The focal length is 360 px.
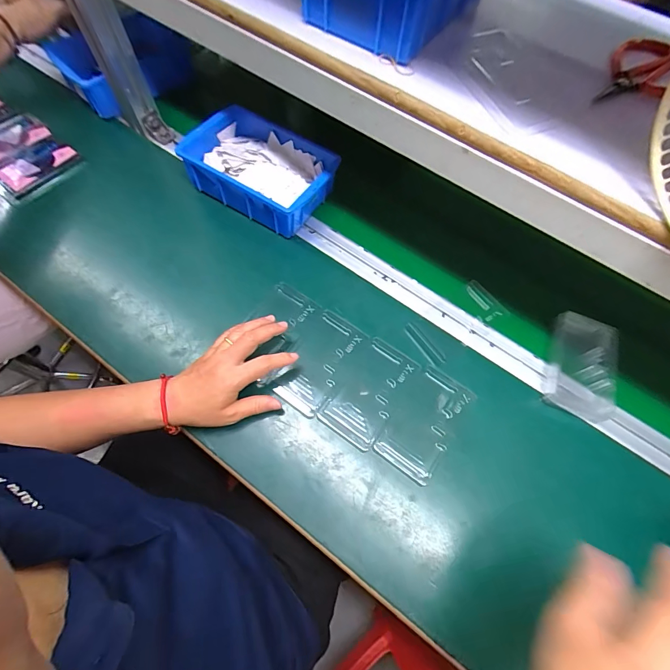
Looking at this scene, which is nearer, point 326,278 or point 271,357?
point 271,357

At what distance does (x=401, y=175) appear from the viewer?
1.789ft

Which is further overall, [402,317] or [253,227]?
[253,227]

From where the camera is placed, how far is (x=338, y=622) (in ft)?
3.032

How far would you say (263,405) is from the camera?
40.5 centimetres

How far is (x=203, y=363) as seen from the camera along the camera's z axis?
0.399 meters

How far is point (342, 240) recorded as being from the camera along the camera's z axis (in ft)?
1.760

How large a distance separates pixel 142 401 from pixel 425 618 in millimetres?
360

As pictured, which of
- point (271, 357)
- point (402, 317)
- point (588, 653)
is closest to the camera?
point (588, 653)

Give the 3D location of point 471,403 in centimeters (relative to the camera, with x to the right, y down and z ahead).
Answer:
(16.6, 8.3, 44.0)

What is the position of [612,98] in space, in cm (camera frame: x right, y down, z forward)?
(25.4, -21.6, 33.2)

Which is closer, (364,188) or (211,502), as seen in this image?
(211,502)

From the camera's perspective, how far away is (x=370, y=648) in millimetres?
808

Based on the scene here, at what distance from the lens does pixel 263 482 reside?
1.319ft

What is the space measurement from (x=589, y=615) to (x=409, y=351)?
0.285 metres

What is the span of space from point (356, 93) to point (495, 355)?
1.137 ft

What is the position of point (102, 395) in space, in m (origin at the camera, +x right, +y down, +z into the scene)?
(-0.252, 0.065, 0.393)

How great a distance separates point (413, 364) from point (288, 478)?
0.656 feet

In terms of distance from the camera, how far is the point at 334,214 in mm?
569

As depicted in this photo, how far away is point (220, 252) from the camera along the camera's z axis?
0.520 m

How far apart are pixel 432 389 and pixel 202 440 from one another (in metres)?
0.276

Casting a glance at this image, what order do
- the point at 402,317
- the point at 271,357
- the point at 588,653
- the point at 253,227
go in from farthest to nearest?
the point at 253,227 → the point at 402,317 → the point at 271,357 → the point at 588,653

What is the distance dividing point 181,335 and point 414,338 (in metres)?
0.352
